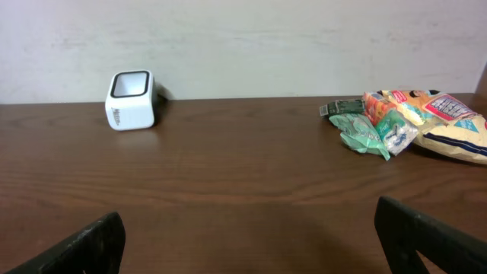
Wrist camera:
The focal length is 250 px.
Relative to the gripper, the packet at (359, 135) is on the right.
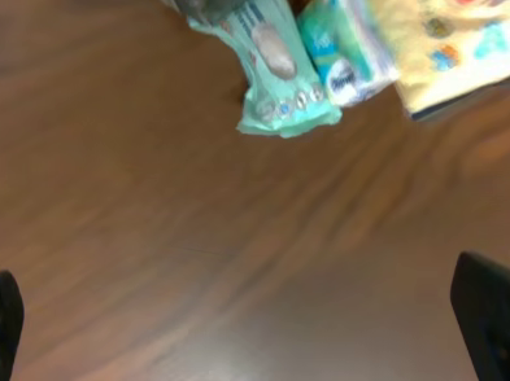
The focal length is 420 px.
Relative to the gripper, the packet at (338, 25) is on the right.
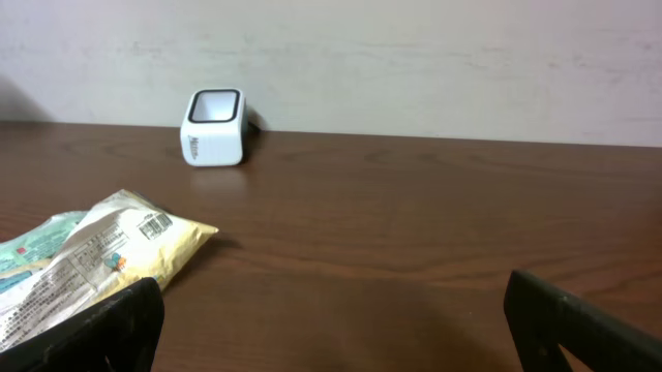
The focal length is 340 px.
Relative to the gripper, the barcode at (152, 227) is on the left.
